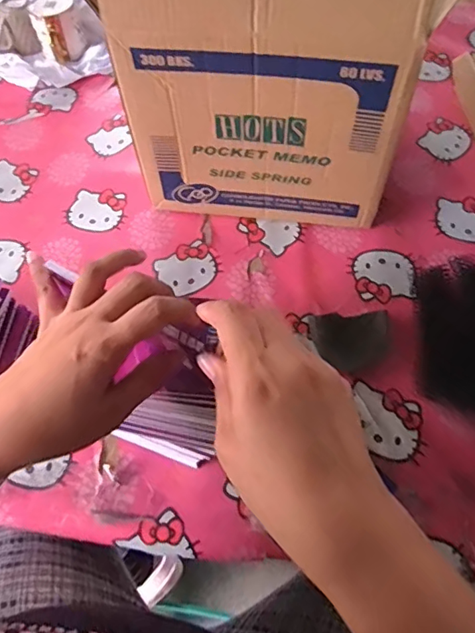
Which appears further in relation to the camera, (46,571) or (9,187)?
(9,187)

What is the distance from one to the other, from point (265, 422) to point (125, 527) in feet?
1.155

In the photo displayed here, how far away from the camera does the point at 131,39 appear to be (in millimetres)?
448

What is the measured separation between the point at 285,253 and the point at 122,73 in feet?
1.008

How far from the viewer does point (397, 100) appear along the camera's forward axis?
0.469 metres

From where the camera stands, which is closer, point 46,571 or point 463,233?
point 46,571

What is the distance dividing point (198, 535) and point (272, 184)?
1.279ft

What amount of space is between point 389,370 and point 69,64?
0.716m

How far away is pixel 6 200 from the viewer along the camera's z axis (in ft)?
2.354

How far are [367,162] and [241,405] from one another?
390 millimetres

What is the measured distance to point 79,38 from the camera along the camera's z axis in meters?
0.816

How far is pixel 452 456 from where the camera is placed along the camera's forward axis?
564 mm

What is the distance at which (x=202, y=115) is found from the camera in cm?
53.4

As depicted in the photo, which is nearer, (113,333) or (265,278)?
(113,333)

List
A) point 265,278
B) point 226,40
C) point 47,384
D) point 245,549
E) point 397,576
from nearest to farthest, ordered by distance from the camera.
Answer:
1. point 397,576
2. point 47,384
3. point 226,40
4. point 245,549
5. point 265,278

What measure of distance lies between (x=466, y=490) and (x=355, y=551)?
0.352 meters

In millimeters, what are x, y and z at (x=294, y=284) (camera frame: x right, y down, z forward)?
(71, -46, 652)

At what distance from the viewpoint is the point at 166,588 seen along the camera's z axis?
0.977 metres

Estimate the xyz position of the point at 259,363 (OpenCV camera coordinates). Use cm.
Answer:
(1.1, 2.1, 26.6)

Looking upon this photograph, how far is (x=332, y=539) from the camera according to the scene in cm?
25.3

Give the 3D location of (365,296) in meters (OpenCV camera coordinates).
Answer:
(0.158, -0.031, 0.641)

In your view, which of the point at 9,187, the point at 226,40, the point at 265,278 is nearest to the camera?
the point at 226,40

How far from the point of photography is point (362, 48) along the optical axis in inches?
16.76
